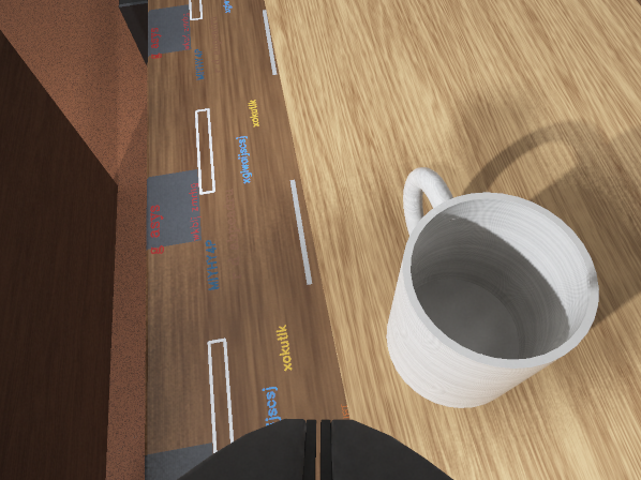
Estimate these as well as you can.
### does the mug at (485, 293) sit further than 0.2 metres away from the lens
Yes

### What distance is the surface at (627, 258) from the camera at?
Roughly 0.267 metres

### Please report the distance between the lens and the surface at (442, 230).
Roughly 0.208 metres

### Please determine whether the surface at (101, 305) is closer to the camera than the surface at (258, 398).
No

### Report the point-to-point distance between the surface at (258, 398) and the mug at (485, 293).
Roughly 0.132 metres

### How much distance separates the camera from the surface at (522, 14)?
Roughly 0.365 metres

